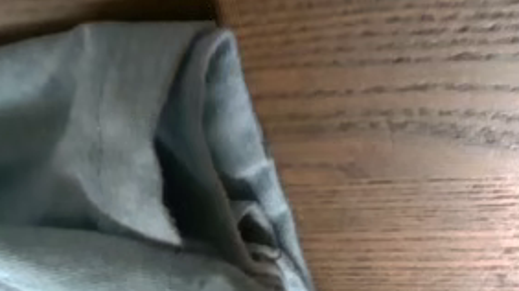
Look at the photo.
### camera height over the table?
Approximately 4.1 inches

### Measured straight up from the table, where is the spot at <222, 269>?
Approximately 0.7 inches

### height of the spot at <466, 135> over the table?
Approximately 0.0 inches

